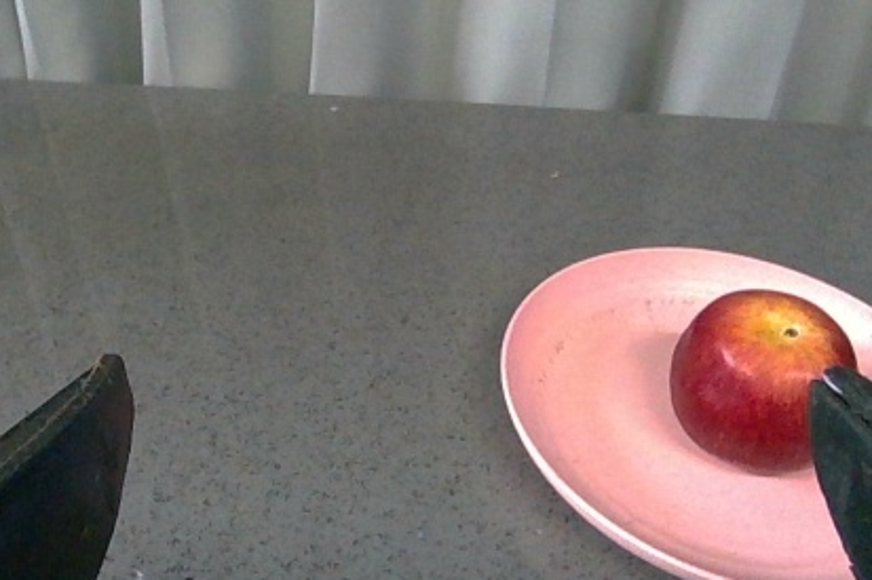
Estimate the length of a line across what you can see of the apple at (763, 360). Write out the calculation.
Physical size ≈ 7.9 cm
Edges: (718, 454), (795, 297)
Size in pixels = √((795 - 718)² + (454 - 297)²) = 175 px
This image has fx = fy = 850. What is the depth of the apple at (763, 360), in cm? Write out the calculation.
Depth = focal length × physical size / size in pixels = 850 × 7.9 / 175 = 38.4 cm
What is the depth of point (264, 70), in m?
0.75
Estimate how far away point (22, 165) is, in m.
0.65
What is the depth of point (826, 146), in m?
0.67
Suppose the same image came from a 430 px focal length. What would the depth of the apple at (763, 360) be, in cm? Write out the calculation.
Depth = focal length × physical size / size in pixels = 430 × 7.9 / 175 = 19.4 cm
